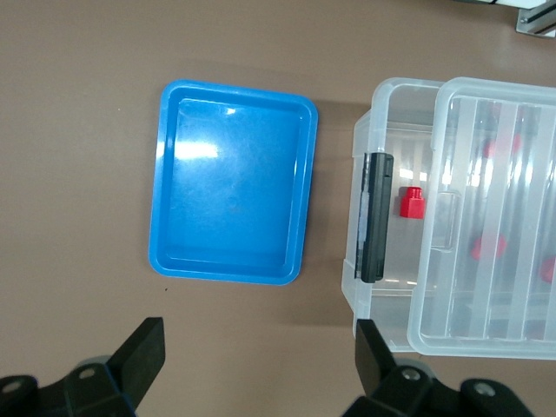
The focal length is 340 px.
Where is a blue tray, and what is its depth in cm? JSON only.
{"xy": [236, 147], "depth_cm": 59.5}
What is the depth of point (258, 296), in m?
0.624
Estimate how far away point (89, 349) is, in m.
0.600
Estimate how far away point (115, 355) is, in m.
0.117
